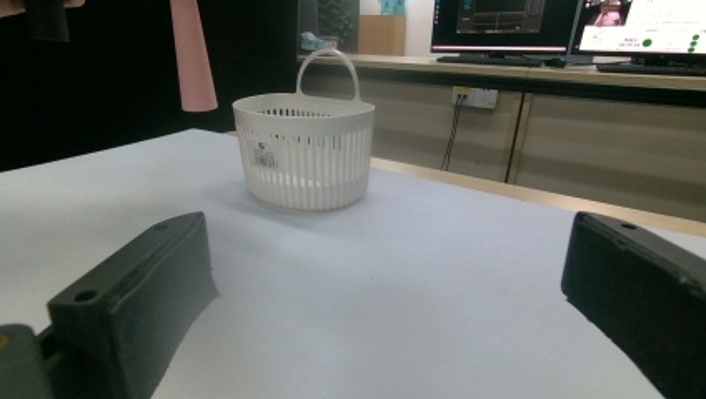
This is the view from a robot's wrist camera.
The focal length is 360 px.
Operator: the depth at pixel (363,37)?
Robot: 4.46m
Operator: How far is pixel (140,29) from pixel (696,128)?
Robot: 1.75m
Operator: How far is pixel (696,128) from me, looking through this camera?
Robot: 1.16m
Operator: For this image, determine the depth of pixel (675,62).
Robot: 1.35m
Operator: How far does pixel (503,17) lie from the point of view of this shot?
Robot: 1.61m
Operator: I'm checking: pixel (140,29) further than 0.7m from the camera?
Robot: Yes
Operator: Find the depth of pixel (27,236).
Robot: 0.33m
